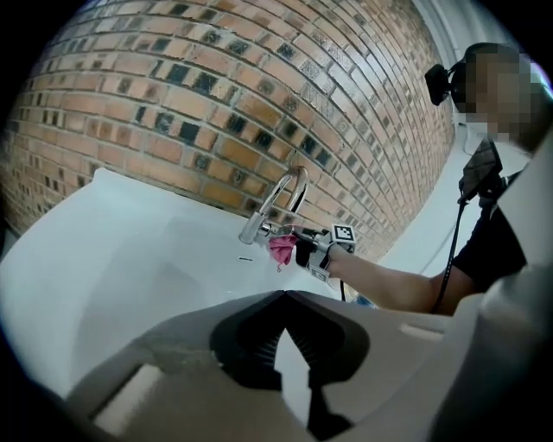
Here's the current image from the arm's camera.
what is distance of the point at 193,274 to the camera Answer: 27.1 cm.
Let me know the depth of the point at 237,131. Answer: 27.7 cm.
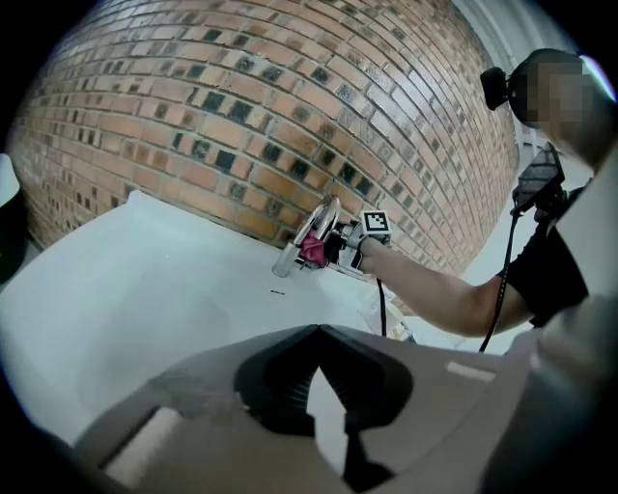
what is distance of the point at 259,288 to the camera Answer: 36.0 cm.
Let me know the depth of the point at 248,127. Answer: 26.9 cm.
